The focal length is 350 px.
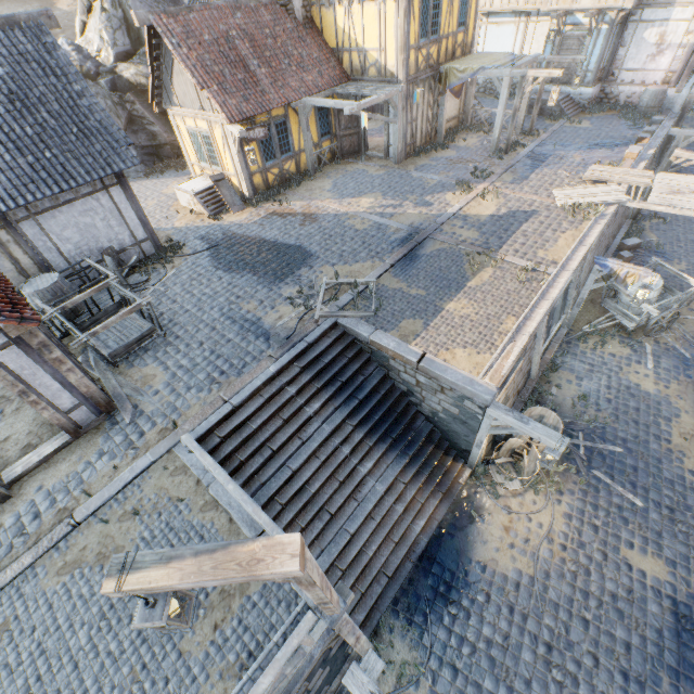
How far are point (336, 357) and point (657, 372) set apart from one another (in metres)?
10.2

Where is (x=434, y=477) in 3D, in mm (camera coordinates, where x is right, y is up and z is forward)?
(2182, -3266, 8672)

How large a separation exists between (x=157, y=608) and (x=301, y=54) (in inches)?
705

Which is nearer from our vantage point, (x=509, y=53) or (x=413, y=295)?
(x=413, y=295)

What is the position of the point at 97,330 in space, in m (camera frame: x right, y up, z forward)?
(-5.64, 0.38, 7.83)

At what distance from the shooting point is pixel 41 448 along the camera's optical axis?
6887mm

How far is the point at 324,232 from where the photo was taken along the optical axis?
1211 centimetres

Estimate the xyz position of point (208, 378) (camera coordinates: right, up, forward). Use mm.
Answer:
(-3164, -732, 7941)

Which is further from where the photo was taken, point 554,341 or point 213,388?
point 554,341

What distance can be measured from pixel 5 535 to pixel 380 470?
6.99 metres

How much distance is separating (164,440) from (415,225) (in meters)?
9.88

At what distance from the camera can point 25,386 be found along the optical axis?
6039mm

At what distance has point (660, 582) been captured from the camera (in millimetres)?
7293

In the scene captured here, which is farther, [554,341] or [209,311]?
[554,341]

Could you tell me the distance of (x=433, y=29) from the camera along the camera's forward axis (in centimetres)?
1378

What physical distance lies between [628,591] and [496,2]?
27616 mm

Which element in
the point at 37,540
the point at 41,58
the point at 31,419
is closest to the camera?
the point at 37,540

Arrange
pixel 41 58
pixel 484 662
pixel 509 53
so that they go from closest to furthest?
pixel 484 662 → pixel 41 58 → pixel 509 53

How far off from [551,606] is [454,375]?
203 inches

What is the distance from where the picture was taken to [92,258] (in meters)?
10.6

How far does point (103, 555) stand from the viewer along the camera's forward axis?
5.56 meters

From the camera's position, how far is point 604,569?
7.53 metres

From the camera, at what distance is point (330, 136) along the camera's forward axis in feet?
52.5
